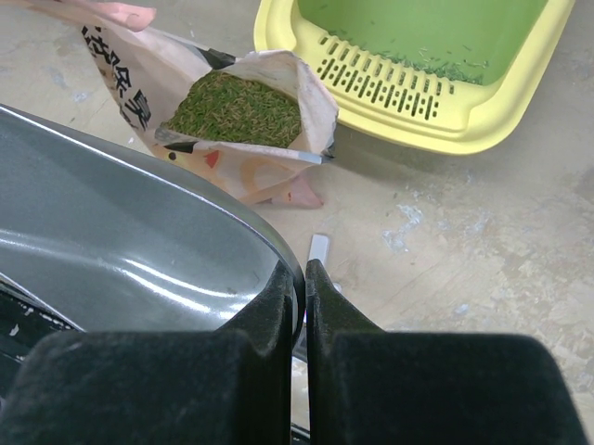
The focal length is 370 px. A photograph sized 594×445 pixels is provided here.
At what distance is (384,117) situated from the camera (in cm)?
34.6

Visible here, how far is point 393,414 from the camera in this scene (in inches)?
1.19

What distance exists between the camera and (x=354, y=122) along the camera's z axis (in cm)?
35.3

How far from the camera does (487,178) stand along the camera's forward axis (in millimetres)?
428

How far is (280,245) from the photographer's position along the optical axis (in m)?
0.136

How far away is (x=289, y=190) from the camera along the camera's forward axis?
40.3 cm

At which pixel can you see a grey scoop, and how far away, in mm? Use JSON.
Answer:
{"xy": [112, 241], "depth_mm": 153}

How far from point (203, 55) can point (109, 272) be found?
129mm

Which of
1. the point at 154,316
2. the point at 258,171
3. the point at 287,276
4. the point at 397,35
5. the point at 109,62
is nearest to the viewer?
the point at 287,276

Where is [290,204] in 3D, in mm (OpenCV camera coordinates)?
(-16, -27, 435)

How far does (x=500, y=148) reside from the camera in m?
0.429

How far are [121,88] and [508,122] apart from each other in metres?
0.333

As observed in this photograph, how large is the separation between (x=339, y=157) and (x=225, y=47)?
19.5cm

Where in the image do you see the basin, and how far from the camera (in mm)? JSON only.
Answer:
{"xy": [435, 65], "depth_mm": 430}

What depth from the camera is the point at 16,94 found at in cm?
45.3

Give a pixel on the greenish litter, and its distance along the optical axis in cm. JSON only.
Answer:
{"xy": [238, 109], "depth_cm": 36.2}

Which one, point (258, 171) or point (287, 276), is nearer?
point (287, 276)

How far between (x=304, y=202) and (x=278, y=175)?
118 mm

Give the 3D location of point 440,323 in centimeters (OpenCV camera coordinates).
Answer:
(16.1, 11.2, 42.5)
